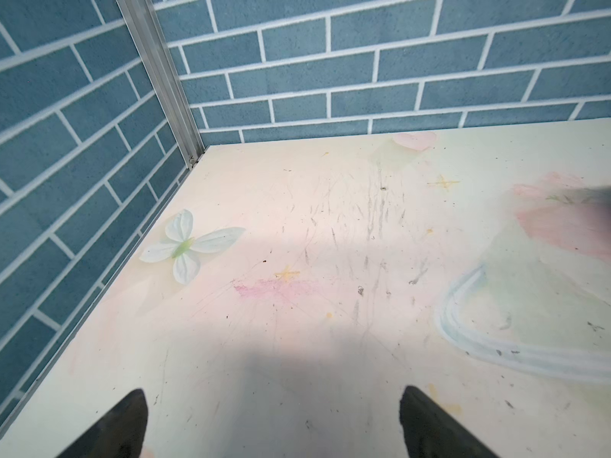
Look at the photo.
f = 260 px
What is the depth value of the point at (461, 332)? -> roughly 19.0cm
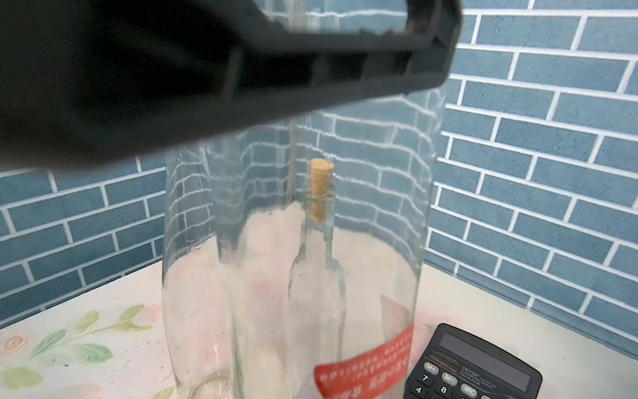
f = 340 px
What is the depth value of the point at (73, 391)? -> roughly 36.1cm
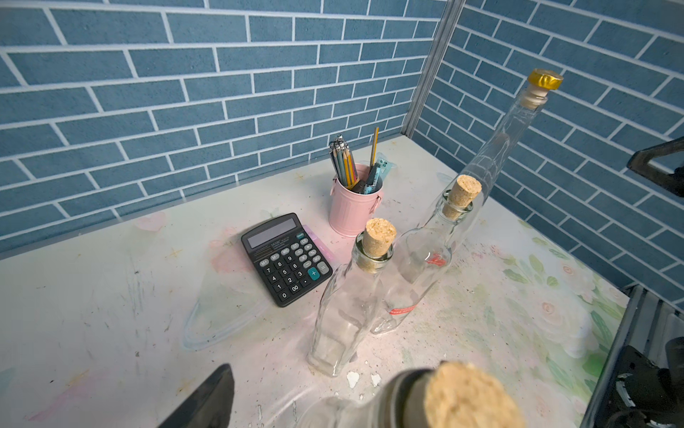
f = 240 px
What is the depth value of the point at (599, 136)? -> roughly 52.3cm
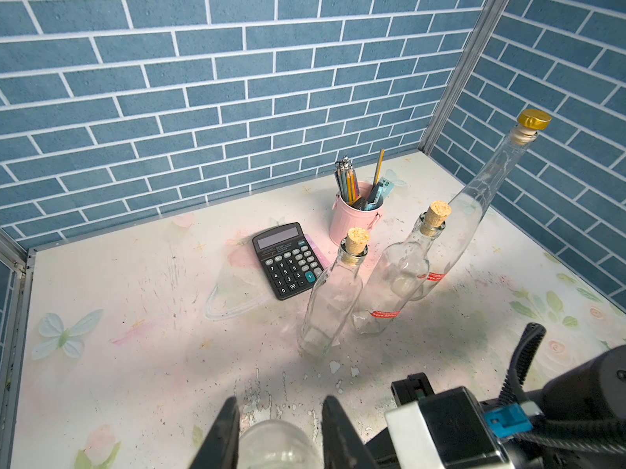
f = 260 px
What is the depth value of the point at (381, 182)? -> roughly 56.7cm
